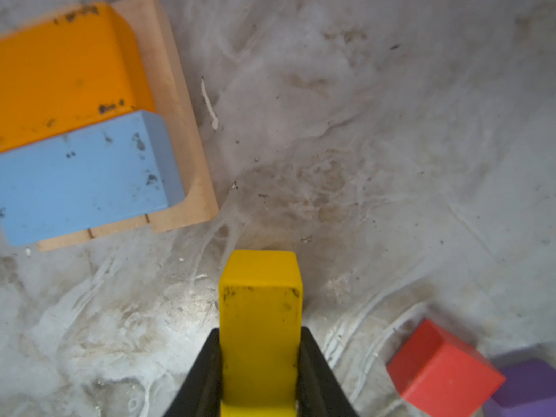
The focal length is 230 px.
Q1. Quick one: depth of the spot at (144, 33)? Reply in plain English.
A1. About 7.6cm.

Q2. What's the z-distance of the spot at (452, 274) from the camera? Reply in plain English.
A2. Its depth is about 11.0cm.

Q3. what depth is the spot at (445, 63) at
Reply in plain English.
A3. Somewhere near 9.4cm.

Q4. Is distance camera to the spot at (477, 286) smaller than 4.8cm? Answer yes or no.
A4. No

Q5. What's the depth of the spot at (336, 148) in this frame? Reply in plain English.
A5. The camera is 9.9cm from the spot at (336, 148).

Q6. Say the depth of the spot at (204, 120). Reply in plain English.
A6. Around 9.6cm.

